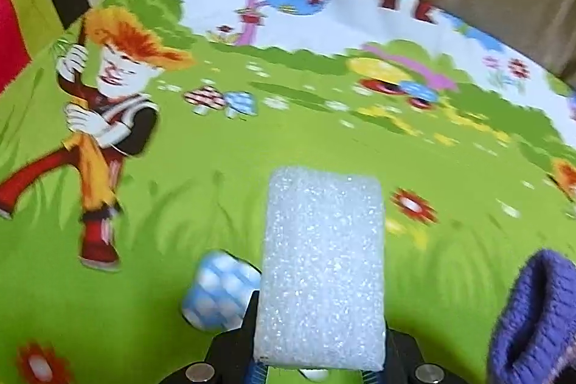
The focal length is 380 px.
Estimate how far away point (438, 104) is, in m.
0.437
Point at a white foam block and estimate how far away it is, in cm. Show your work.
Position in the image: (319, 305)
Edges: (263, 265), (382, 273)
Span in pixels = √((382 - 263)² + (273 - 265)²) = 119 px
True span ≈ 2.6 cm
Distance from the camera = focal length · true span / span in pixels = 380 · 2.6 / 119 = 8.3 cm
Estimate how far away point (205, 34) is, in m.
0.382
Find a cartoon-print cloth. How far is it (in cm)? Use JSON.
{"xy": [42, 288], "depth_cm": 16.8}
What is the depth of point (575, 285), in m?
0.128
